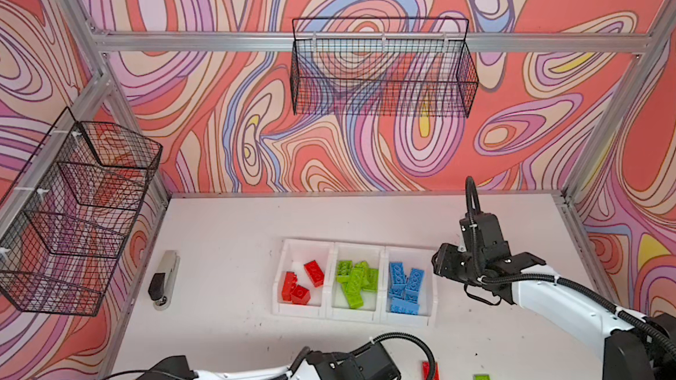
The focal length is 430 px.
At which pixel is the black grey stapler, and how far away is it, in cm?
(161, 288), 98.2 cm
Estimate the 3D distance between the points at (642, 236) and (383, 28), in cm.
75.8
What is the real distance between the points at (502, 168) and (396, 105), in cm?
38.4
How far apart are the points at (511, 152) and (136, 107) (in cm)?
98.9
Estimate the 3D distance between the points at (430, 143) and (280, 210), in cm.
46.2
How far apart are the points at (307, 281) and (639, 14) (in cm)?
94.1
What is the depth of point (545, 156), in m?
1.203
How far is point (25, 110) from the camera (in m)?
0.735
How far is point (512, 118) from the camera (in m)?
1.102
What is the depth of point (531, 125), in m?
1.119
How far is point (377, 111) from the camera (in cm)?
109.1
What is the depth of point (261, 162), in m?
1.203
